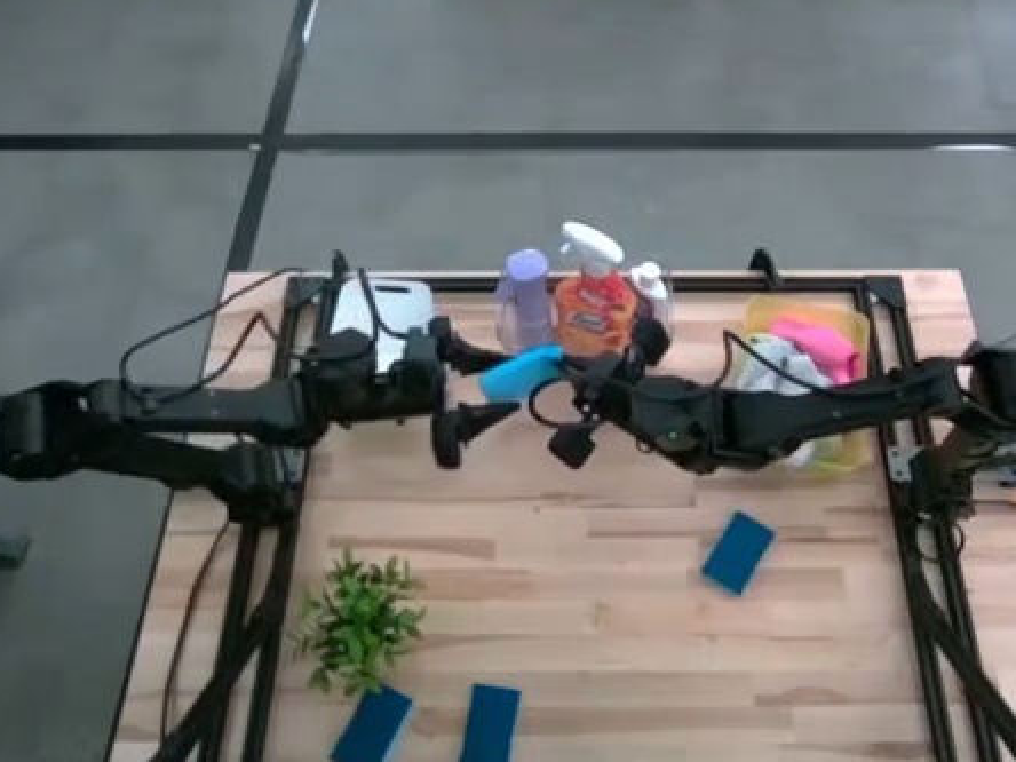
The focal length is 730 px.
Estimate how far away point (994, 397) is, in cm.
68.5
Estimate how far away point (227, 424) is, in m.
0.770
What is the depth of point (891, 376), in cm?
68.7
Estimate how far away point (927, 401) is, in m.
0.662
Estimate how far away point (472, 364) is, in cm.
88.6
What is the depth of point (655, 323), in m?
0.805
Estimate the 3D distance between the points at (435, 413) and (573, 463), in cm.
16.8
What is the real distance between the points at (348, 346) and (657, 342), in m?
0.332
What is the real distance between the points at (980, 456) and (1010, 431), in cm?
13.9
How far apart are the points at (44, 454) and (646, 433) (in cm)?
58.1
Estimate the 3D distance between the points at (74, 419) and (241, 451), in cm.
19.3
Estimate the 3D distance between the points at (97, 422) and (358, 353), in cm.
24.8
